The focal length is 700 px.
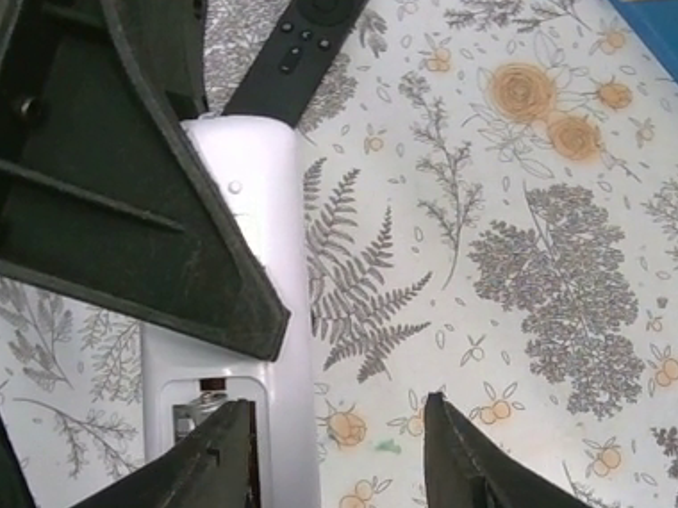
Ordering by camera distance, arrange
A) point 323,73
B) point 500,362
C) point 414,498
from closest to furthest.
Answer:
point 414,498 → point 500,362 → point 323,73

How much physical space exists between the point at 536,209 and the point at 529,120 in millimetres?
55

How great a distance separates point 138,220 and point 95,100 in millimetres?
31

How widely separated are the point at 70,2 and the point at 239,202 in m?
0.061

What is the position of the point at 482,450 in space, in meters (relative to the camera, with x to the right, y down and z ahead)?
(0.023, 0.032, 0.111)

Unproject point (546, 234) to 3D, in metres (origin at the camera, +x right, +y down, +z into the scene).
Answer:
(0.115, -0.011, 0.390)

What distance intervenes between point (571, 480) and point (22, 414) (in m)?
0.281

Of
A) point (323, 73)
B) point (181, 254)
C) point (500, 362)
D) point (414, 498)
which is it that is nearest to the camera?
point (181, 254)

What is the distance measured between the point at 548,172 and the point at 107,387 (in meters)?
0.268

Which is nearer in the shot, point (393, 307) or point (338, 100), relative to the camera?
point (393, 307)

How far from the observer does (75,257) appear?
168 mm

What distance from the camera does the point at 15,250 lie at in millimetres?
168

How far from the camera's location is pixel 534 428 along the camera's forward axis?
13.91 inches

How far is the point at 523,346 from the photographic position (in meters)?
0.368

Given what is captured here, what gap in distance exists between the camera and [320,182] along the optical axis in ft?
1.299

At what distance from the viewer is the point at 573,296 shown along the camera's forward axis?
1.240 ft

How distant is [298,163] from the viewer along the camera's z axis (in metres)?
0.188

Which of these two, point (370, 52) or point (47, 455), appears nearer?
point (47, 455)

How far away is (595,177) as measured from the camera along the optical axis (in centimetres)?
40.3

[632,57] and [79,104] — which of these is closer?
[79,104]

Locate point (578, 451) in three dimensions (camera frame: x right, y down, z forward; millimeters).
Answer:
(123, 101, 350)

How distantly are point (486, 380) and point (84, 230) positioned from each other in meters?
0.247

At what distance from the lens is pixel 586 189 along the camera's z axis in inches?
15.74
